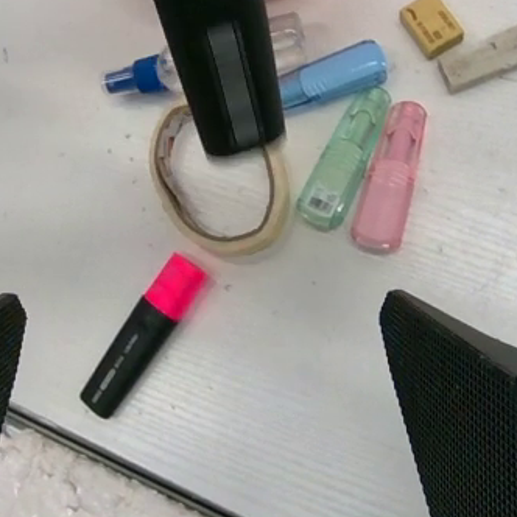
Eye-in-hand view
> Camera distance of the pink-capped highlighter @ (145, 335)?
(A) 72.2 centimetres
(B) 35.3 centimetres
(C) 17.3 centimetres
B
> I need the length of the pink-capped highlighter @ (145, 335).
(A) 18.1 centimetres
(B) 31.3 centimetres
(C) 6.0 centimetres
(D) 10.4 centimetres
D
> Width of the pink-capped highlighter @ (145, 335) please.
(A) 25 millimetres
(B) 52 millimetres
A
